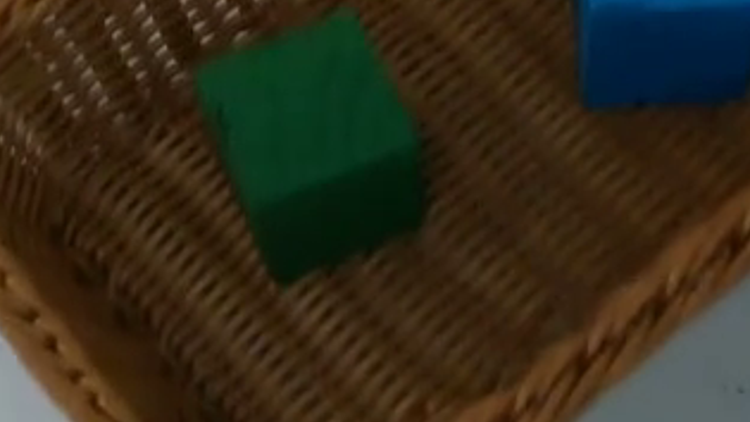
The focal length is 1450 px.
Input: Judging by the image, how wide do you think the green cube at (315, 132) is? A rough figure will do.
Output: Around 2 inches
